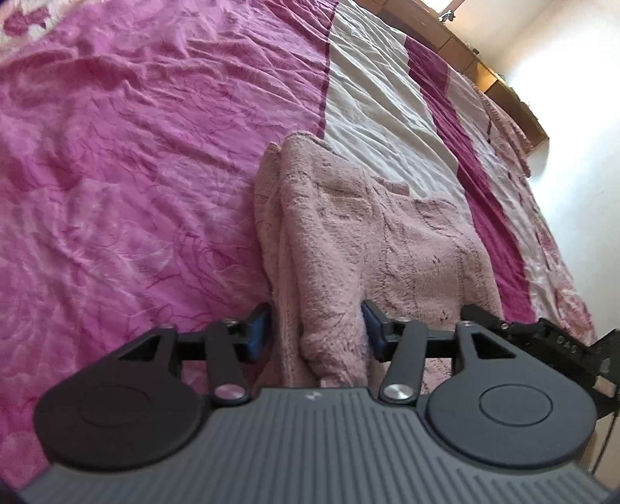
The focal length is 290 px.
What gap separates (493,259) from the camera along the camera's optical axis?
41.0 centimetres

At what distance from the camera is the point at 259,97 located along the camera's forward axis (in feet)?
0.995

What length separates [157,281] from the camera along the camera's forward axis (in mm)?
151

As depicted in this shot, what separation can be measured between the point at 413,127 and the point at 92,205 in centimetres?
50.5

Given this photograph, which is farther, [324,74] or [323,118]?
[324,74]

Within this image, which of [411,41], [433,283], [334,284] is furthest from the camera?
[411,41]

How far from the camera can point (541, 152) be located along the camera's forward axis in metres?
1.731

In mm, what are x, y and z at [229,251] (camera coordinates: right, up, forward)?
(-57, -9, 190)

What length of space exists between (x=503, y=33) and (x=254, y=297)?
3.488m

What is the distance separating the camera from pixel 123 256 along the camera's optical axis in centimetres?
14.4

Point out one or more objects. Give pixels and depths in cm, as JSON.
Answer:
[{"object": "small fuzzy pale-pink knit garment", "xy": [372, 233], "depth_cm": 19.1}, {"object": "wooden shelf", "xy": [484, 70], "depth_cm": 186.7}]

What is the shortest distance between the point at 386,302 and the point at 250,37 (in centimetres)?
44.7

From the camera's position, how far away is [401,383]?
6.3 centimetres

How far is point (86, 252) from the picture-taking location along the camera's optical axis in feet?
0.425

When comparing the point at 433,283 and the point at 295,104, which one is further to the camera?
the point at 295,104

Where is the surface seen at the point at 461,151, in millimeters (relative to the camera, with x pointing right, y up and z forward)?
(352, 210, 602)

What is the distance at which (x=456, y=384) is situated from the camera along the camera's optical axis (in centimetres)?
5.8

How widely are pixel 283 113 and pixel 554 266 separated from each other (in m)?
0.814
